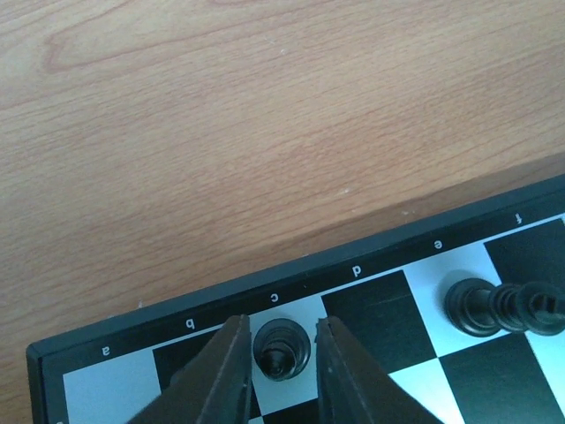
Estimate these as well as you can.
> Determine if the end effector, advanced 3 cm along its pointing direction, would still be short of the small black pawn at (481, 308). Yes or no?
No.
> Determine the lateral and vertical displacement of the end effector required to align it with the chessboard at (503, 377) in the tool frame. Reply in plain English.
That's 7.4 cm to the right and 2.7 cm down.
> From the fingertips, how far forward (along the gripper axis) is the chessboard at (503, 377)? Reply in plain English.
1.0 cm along the approach axis.
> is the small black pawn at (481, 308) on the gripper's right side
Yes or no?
Yes.
